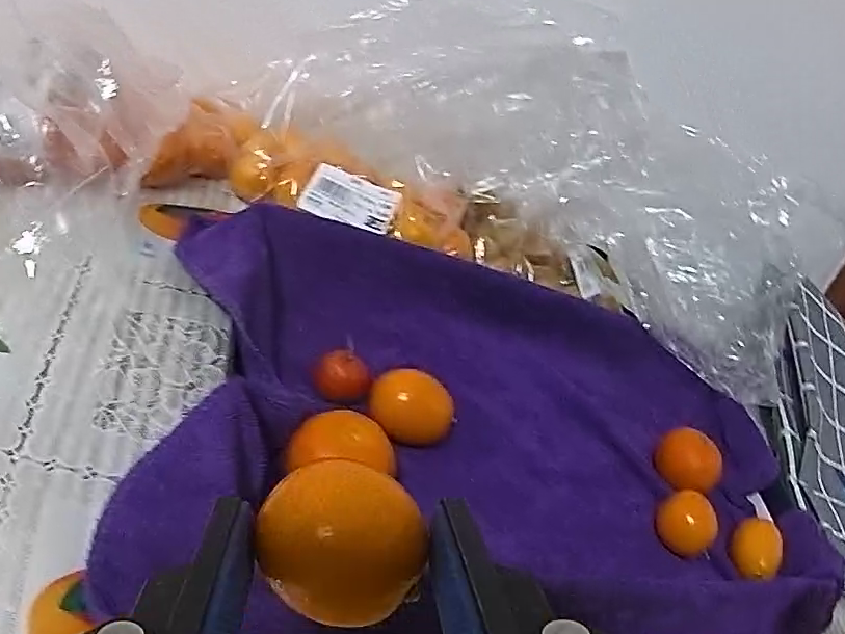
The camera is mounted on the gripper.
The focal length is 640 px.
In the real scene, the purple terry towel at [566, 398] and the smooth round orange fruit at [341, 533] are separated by 27.2 centimeters, point to point.
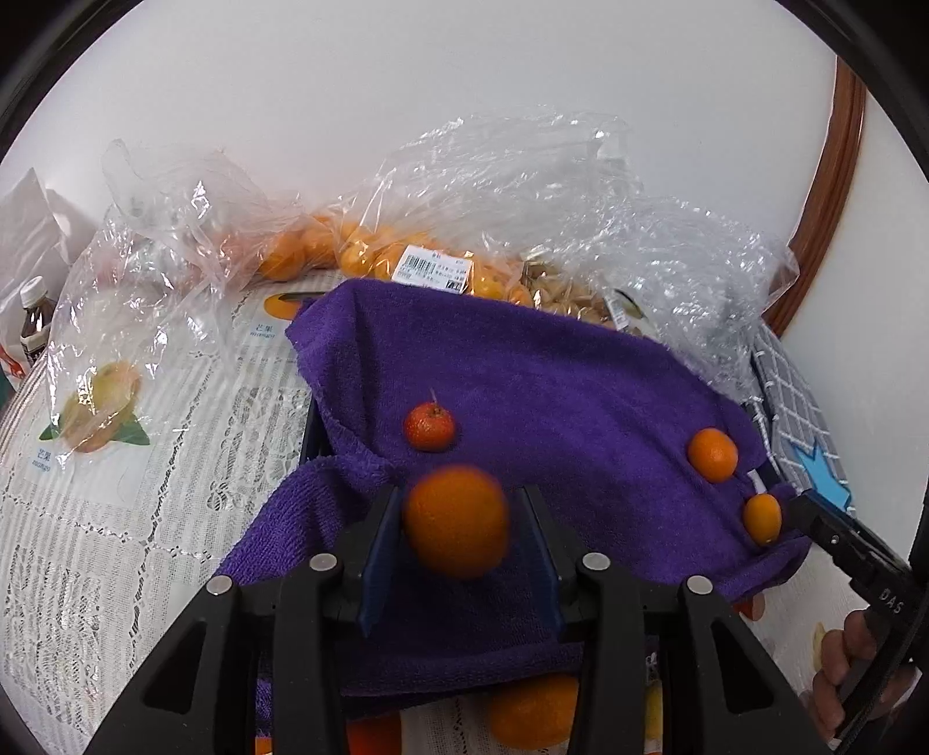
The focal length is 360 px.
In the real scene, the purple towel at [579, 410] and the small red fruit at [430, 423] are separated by 11.5 centimeters, point to point.
